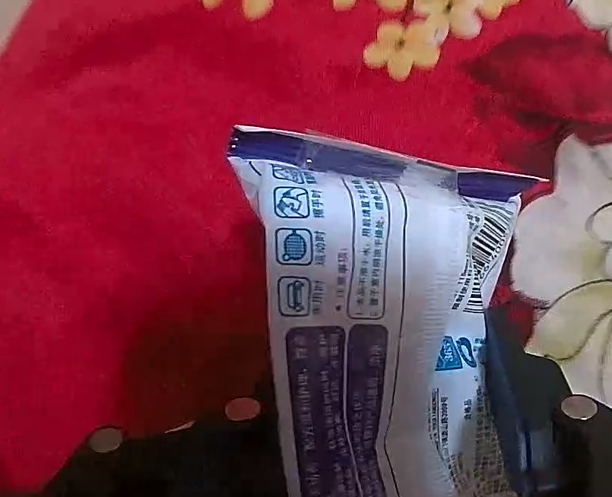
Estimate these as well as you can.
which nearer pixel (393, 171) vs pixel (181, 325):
pixel (393, 171)
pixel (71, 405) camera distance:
16 cm
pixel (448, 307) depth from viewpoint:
10 cm
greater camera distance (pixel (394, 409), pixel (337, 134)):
pixel (337, 134)
